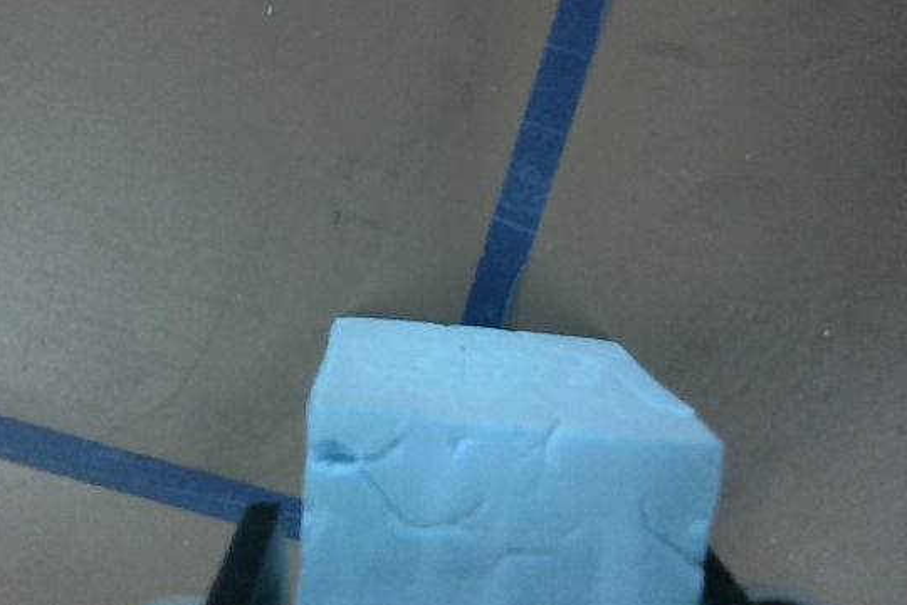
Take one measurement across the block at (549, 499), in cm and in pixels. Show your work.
Real span ≈ 5.7 cm
Edges: (306, 486), (714, 508)
Span in the image = √((714 − 306)² + (508 − 486)²) = 409 px
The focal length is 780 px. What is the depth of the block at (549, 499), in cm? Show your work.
Depth = focal length × real span / span in the image = 780 × 5.7 / 409 = 10.9 cm
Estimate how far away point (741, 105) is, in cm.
16.0
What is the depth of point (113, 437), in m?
0.173
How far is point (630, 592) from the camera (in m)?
0.111
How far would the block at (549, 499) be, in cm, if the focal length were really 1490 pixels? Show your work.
Depth = focal length × real span / span in the image = 1490 × 5.7 / 409 = 20.8 cm
